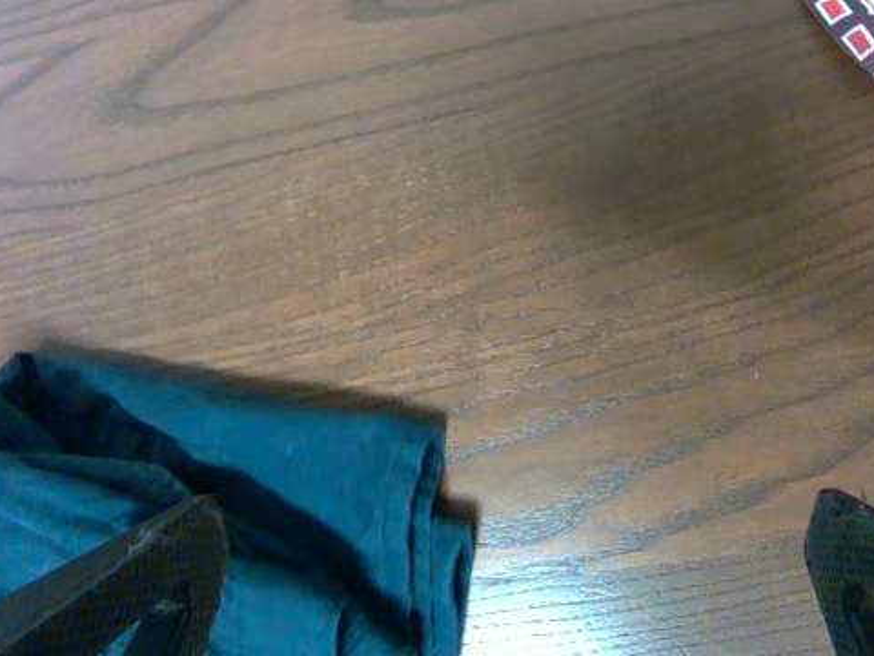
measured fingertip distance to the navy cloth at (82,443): 259 mm
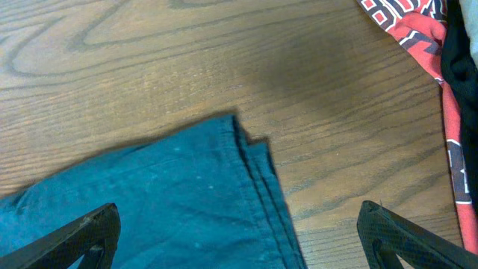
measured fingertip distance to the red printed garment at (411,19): 217 mm
